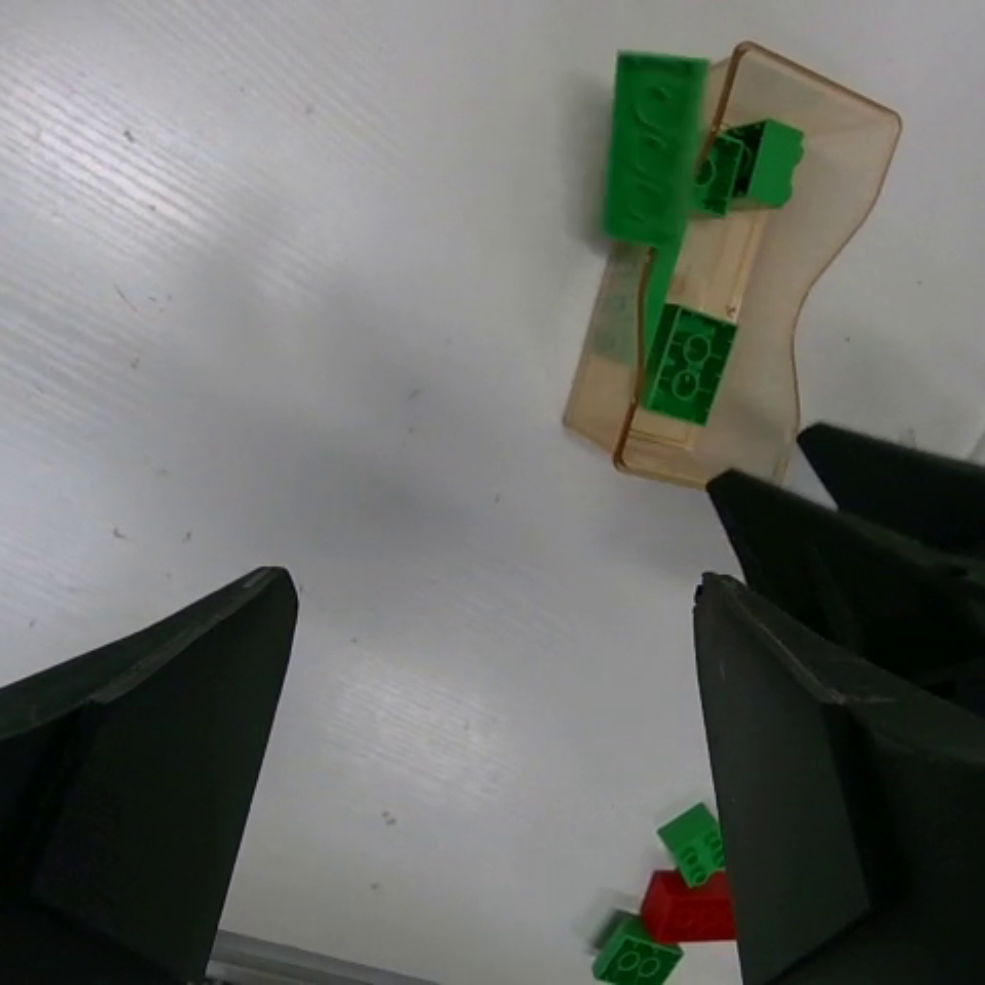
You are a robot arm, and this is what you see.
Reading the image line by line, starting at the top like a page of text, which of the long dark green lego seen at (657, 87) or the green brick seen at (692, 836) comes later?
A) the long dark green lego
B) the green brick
B) the green brick
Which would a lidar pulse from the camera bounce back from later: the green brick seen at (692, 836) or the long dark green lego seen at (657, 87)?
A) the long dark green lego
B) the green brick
B) the green brick
